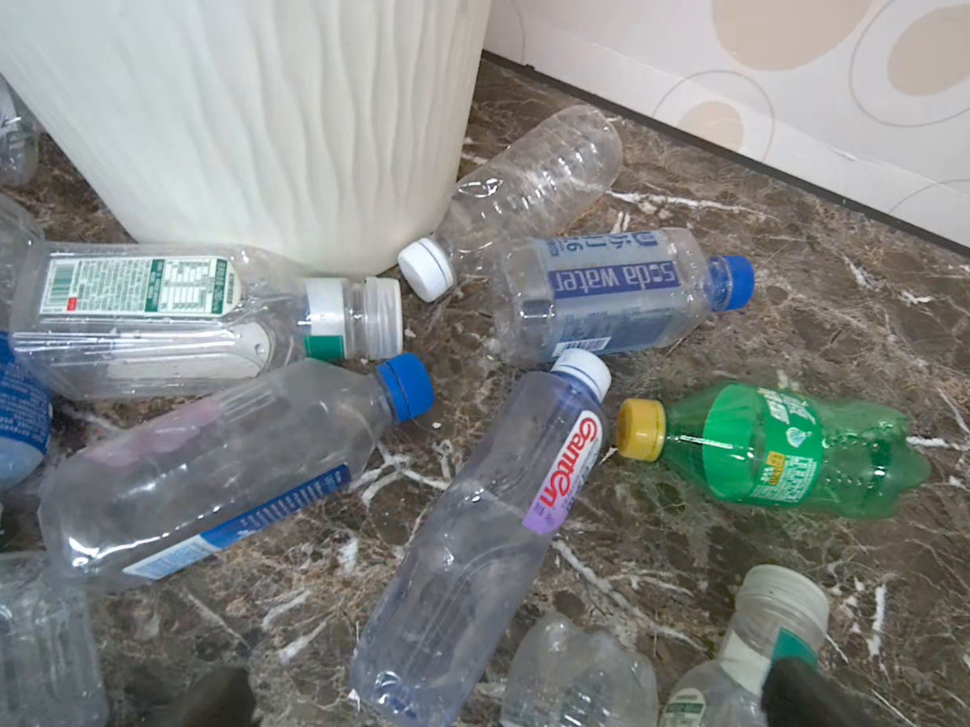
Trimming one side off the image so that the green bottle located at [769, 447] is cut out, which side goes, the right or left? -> Right
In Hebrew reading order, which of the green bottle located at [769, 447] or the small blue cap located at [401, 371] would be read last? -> The small blue cap
